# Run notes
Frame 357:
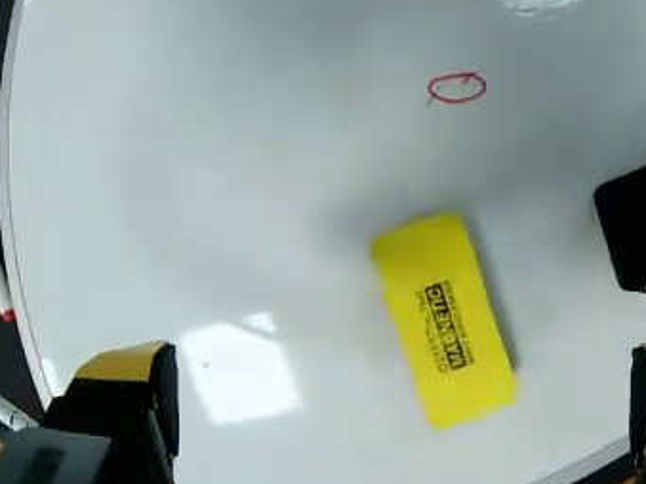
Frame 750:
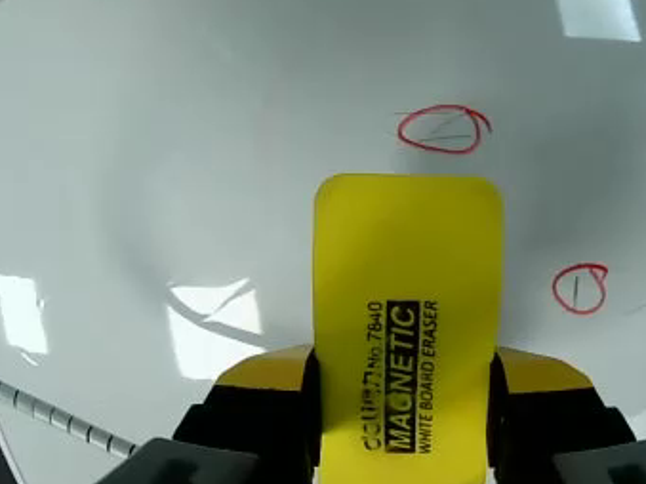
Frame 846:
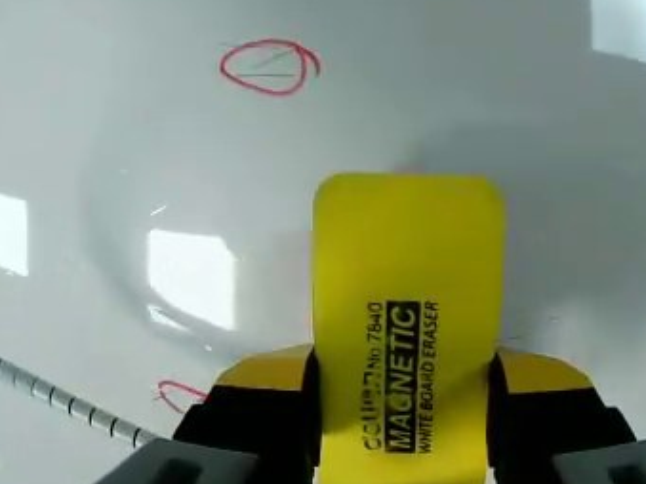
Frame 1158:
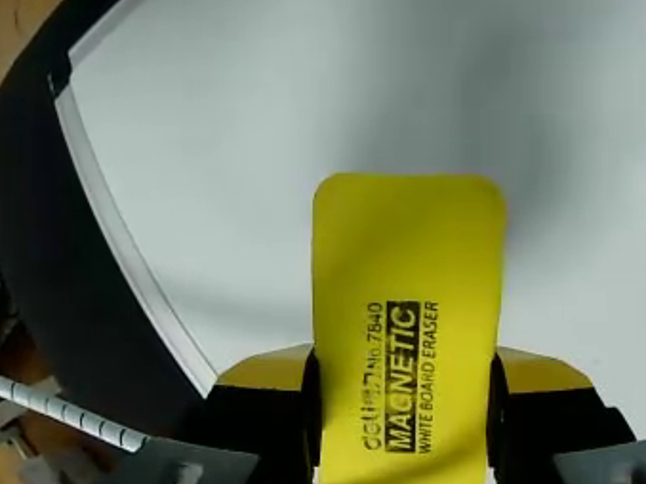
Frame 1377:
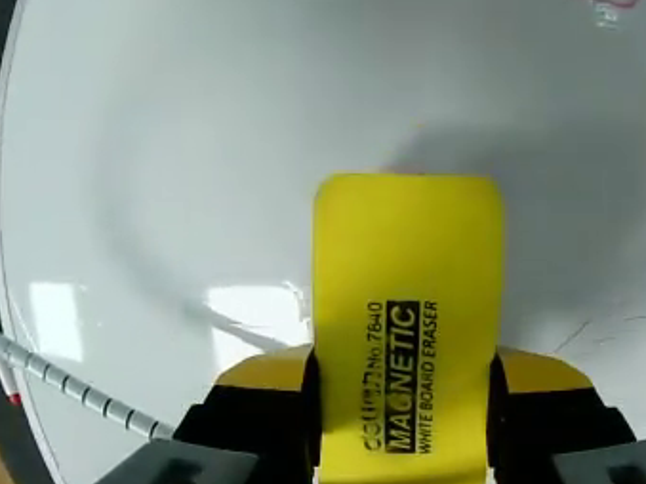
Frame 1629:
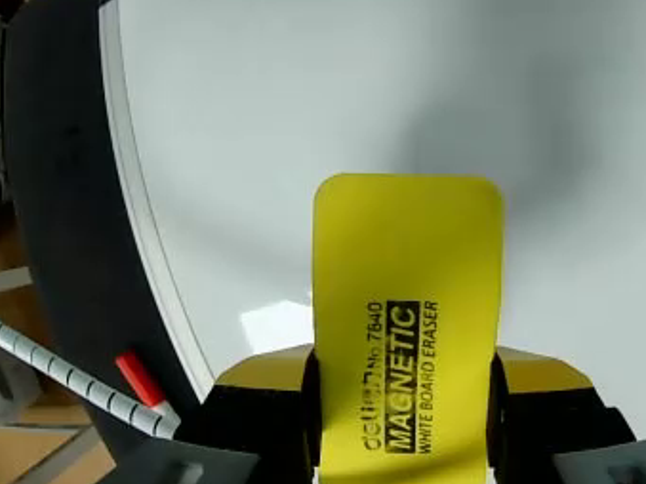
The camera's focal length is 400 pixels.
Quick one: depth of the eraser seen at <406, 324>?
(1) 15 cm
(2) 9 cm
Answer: 2
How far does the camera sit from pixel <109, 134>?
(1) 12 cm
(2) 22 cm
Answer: 2
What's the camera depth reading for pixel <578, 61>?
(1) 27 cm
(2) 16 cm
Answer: 2
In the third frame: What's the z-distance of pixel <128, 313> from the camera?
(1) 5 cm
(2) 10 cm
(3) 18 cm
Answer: 3
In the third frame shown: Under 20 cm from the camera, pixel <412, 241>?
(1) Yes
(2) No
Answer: 1
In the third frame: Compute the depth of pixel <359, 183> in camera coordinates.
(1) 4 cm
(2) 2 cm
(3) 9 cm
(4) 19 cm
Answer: 3
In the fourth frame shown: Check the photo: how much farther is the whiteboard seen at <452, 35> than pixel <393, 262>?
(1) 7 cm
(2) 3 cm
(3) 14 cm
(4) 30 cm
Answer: 1
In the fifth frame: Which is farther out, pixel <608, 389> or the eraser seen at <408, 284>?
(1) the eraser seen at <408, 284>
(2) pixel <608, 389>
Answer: 2
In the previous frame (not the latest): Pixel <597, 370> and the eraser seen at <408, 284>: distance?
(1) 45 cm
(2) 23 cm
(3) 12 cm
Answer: 3
